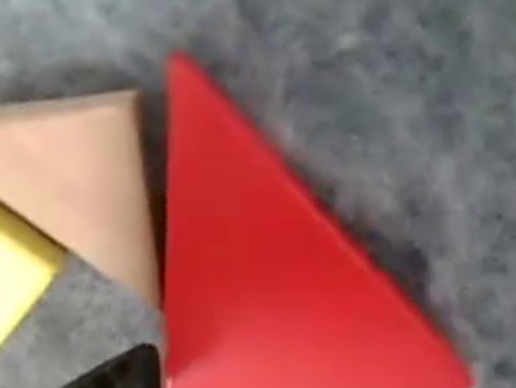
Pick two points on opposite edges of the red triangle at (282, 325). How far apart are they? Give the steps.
Physical size ≈ 4.4 cm
Edge pixels: (166, 325), (436, 327)
Size in the image = sqrt((436 - 166)^2 + (327 - 325)^2) = 270 px
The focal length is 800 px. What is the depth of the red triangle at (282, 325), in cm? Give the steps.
Distance from the camera = focal length * physical size / size in the image = 800 * 4.4 / 270 = 13.0 cm
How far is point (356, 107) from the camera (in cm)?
12.6
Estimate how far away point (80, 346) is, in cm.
14.0
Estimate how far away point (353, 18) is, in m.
0.122
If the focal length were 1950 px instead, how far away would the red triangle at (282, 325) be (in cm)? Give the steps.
Distance from the camera = focal length * physical size / size in the image = 1950 * 4.4 / 270 = 31.8 cm
